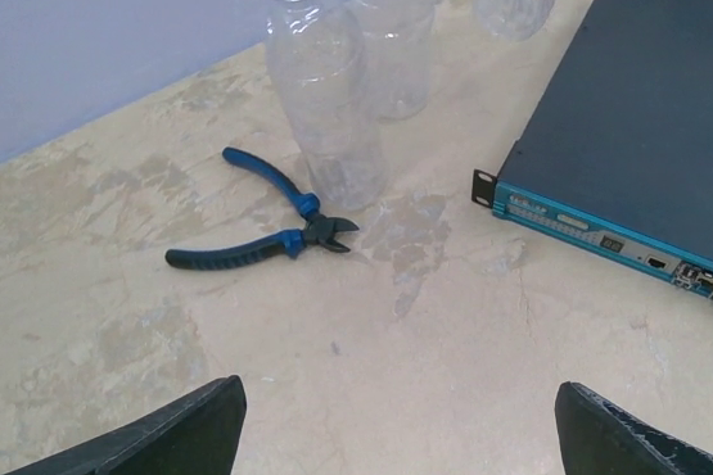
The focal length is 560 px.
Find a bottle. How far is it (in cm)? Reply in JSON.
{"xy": [315, 46], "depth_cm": 32.4}
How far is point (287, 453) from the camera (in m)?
0.384
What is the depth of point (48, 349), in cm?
42.3
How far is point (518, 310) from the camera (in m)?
0.426
